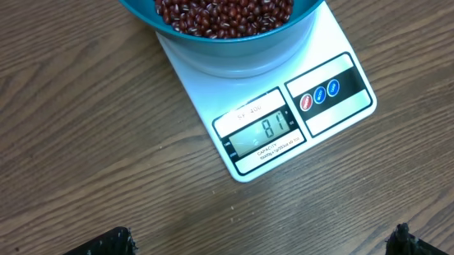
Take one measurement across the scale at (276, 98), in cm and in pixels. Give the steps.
True span ~ 15.0 cm
Edges: (197, 111), (343, 33)
Span in pixels = sqrt((343 - 197)**2 + (111 - 33)**2) = 166 px
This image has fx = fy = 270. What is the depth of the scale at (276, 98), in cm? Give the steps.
Depth = focal length * true span / span in pixels = 270 * 15.0 / 166 = 24.4 cm
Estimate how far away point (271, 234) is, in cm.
24.7
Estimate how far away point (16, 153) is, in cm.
24.1
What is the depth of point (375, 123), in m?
0.262
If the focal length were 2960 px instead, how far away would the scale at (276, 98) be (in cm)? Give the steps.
Depth = focal length * true span / span in pixels = 2960 * 15.0 / 166 = 267.5 cm
